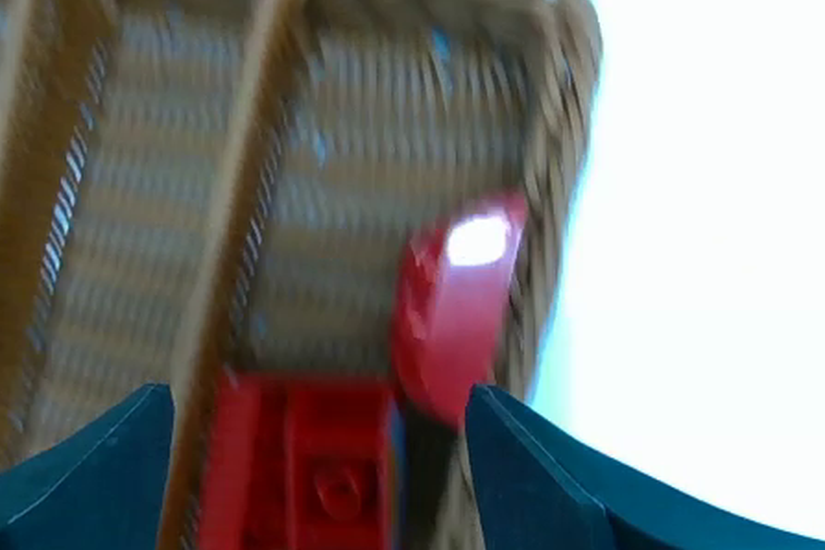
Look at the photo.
If you counted objects on each side of the photo's vertical midline, which side's count, left or right, would include the wicker tray seen at (176,131)?
Answer:
left
In a vertically flipped version of this photo, is the wicker tray seen at (176,131) on the right or left?
Answer:
left
